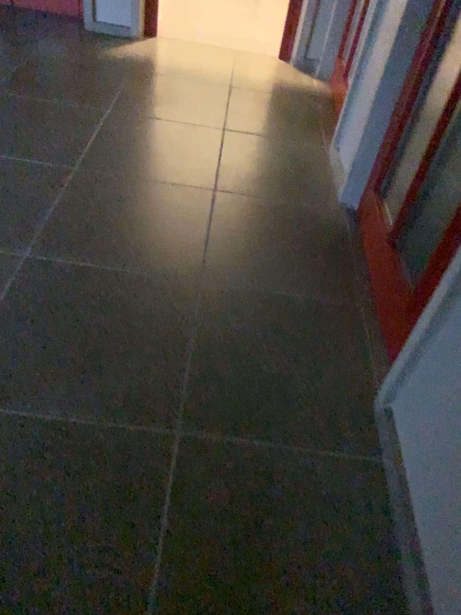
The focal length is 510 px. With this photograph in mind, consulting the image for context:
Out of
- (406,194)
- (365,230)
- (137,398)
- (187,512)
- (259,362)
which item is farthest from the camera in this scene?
(365,230)

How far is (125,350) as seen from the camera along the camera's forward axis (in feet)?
5.52

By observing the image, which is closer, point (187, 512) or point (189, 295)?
point (187, 512)

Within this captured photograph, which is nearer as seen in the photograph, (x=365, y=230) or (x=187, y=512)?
(x=187, y=512)

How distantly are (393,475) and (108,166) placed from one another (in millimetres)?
1939

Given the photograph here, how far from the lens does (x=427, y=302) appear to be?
4.90 feet

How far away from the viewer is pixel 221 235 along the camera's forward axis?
88.5 inches

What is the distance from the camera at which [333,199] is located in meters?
2.62

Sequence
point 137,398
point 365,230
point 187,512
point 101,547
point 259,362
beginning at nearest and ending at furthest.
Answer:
point 101,547 → point 187,512 → point 137,398 → point 259,362 → point 365,230

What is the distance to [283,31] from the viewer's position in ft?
14.5

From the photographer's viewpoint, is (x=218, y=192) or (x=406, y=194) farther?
(x=218, y=192)

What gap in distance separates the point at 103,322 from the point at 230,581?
92 centimetres

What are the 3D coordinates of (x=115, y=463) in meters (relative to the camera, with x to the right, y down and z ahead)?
(-0.31, 0.44, 1.39)

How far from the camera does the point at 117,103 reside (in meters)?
3.12

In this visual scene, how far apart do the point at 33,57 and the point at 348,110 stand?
7.11ft

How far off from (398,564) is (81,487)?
83cm

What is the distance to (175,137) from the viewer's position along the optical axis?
2898mm

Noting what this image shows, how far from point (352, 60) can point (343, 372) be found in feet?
6.06

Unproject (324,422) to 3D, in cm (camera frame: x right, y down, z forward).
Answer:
(29, 38, 159)

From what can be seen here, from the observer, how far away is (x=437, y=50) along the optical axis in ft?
6.29

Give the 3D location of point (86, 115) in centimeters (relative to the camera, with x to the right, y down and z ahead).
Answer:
(-83, -107, 294)

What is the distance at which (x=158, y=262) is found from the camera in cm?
205

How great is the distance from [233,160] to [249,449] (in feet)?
5.79
